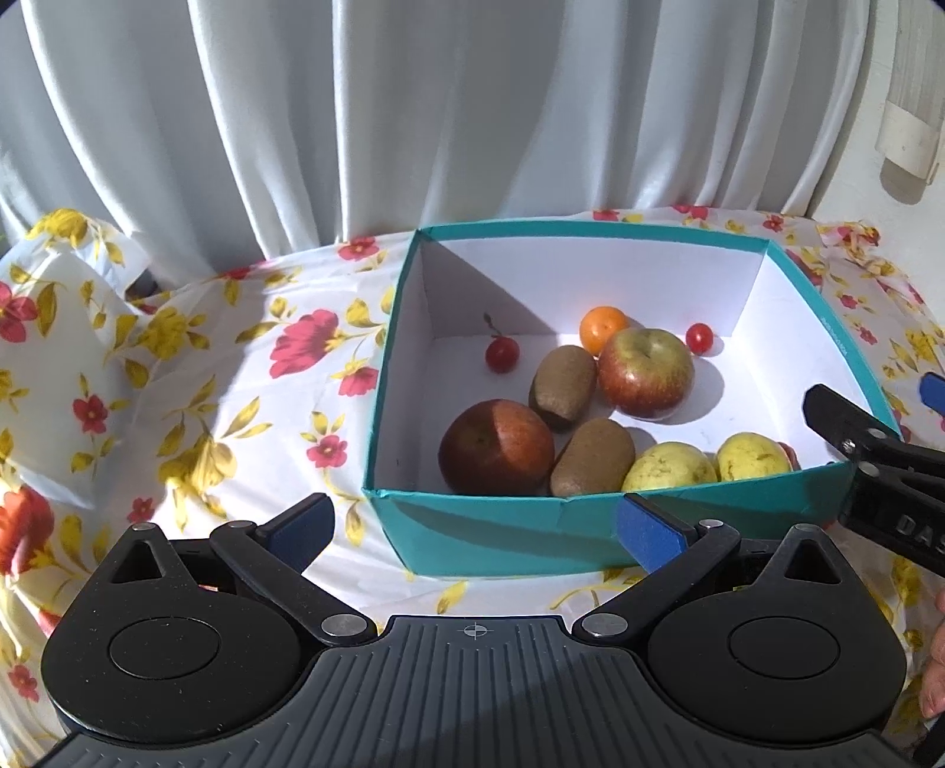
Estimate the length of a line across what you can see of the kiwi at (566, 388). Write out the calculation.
True span ~ 4.1 cm
Endpoints: (534, 378), (590, 396)
Span in pixels = sqrt((590 - 534)**2 + (396 - 378)**2) = 59 px
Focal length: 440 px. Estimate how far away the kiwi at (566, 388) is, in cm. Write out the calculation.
Depth = focal length * true span / span in pixels = 440 * 4.1 / 59 = 30.6 cm
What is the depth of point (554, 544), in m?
0.198
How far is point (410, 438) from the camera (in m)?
0.274
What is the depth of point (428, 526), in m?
0.185
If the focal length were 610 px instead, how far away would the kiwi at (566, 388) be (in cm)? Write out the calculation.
Depth = focal length * true span / span in pixels = 610 * 4.1 / 59 = 42.4 cm
